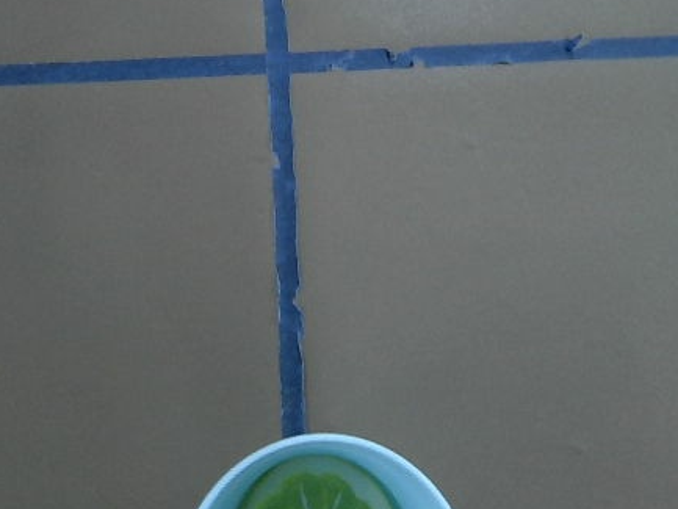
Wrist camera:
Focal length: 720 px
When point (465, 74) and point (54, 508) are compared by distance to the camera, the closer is point (54, 508).
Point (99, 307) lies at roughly 11in from the camera.
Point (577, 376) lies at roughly 11in from the camera.
